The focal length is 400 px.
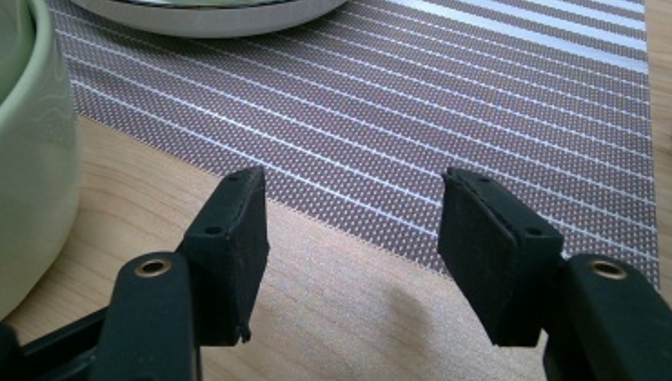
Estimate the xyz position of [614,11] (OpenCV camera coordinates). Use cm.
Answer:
(16.4, -10.6, 23.6)

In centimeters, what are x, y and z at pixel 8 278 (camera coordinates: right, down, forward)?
(-7.7, 2.1, 8.8)

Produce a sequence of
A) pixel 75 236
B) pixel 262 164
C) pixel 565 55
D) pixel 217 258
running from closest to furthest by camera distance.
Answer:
1. pixel 217 258
2. pixel 75 236
3. pixel 262 164
4. pixel 565 55

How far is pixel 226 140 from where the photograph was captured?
0.499 feet

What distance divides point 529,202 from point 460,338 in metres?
0.06

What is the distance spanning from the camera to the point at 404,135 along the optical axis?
161 mm

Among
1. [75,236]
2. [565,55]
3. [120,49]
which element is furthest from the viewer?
[565,55]

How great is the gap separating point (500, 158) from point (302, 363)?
10.7 cm

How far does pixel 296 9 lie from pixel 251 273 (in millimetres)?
124

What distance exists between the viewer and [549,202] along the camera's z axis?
145mm

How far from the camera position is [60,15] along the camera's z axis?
194 mm

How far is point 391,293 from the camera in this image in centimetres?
12.0

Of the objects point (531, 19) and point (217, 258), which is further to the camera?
point (531, 19)

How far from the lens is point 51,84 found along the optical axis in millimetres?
80

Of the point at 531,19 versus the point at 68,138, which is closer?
the point at 68,138

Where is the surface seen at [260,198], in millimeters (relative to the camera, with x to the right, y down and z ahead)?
(-19, 2, 97)

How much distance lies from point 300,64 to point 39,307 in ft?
0.45

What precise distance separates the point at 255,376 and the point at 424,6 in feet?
0.68

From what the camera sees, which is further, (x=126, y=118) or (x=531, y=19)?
(x=531, y=19)

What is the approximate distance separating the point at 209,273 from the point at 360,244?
65mm

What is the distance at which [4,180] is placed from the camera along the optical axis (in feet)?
0.23

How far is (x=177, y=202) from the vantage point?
0.438ft

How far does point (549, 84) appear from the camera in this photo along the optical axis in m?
0.19
